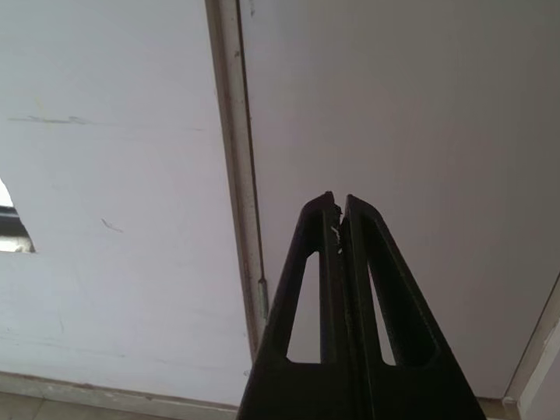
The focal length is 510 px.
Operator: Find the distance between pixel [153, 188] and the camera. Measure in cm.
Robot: Close to 83.2 centimeters.
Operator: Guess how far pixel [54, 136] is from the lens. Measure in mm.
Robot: It's roughly 806 millimeters from the lens.
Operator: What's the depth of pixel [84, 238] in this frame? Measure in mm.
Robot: About 935 millimeters from the camera.
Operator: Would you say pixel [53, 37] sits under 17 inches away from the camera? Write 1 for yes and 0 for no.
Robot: 0
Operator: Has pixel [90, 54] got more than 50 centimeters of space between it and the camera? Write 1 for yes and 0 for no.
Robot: 1
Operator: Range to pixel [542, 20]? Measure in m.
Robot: The camera is 0.585 meters from pixel [542, 20].
